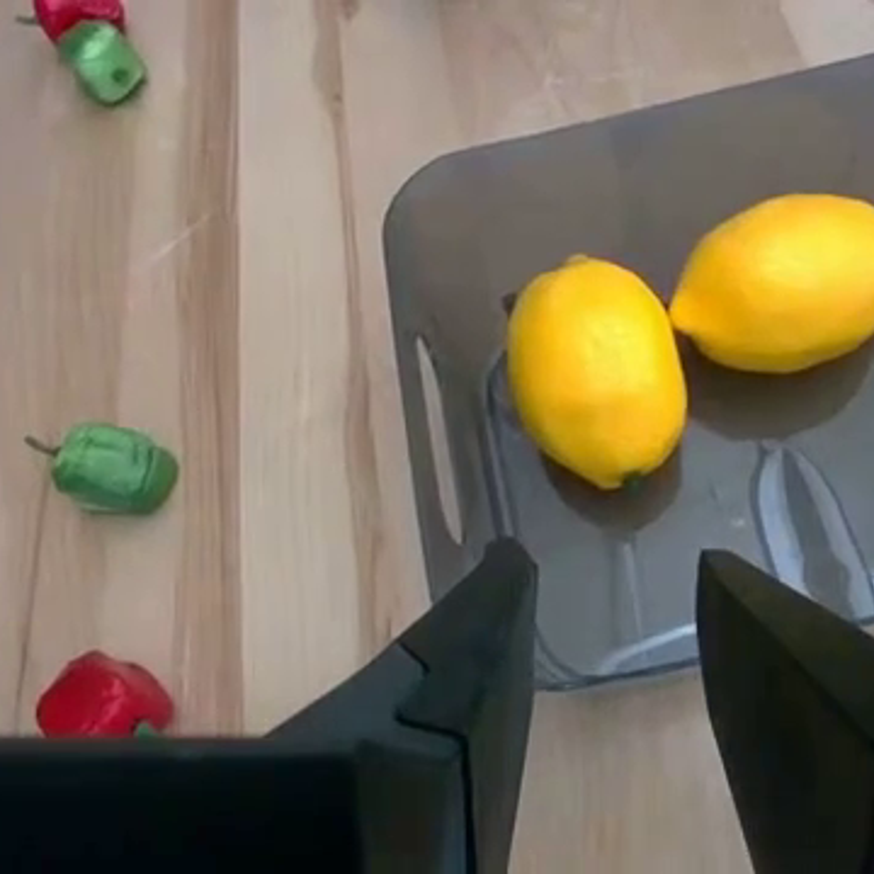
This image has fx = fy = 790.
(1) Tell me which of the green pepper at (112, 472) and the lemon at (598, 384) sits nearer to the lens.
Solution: The lemon.
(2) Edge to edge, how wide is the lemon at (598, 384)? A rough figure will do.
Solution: 5 cm.
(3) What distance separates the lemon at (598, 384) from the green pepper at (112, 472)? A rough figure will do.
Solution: 16 cm.
